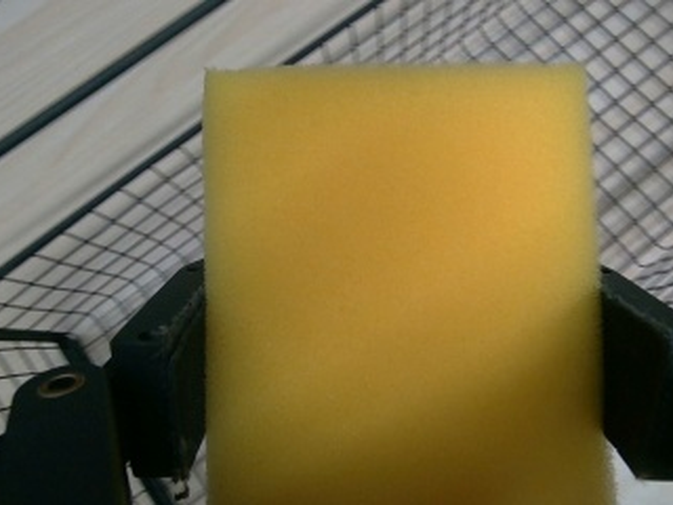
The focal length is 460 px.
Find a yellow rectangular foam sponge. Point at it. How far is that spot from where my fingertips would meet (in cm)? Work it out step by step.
Where the fingertips would meet: at (390, 283), depth: about 11.4 cm
Yellow rectangular foam sponge: at (400, 285), depth: about 7.5 cm
Ahead = object depth - fingertip depth = 7.5 - 11.4 = -3.9 cm
Right of the fingertips: about -0.2 cm
Down from the fingertips: about -0.2 cm
Distance = sqrt(ahead^2 + right^2 + down^2) = sqrt((-3.9)^2 + (-0.2)^2 + (-0.2)^2) = 3.9 cm
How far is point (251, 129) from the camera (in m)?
0.076
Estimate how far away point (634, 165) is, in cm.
22.4
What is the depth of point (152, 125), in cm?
25.1
